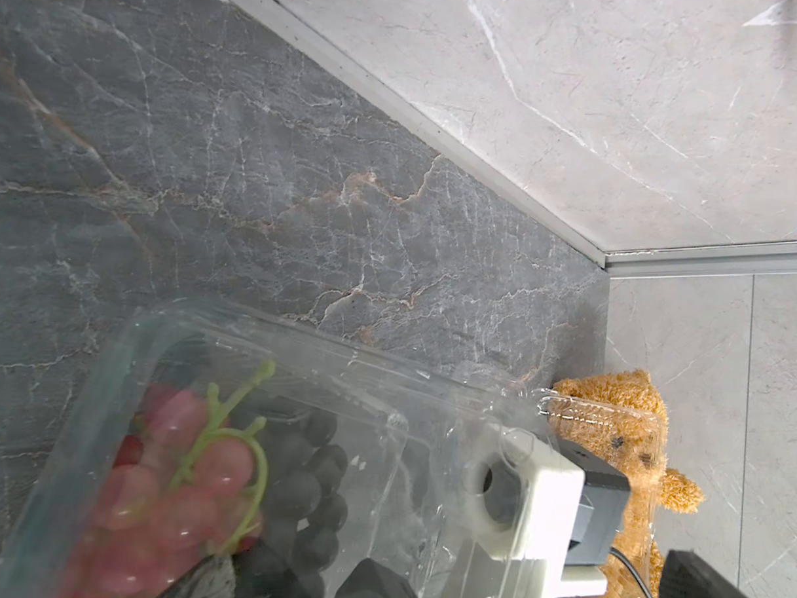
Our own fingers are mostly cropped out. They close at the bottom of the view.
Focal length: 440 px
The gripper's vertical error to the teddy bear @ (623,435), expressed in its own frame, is 21 cm down.
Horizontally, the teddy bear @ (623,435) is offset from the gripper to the right.
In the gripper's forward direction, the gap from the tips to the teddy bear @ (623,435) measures 30 cm.
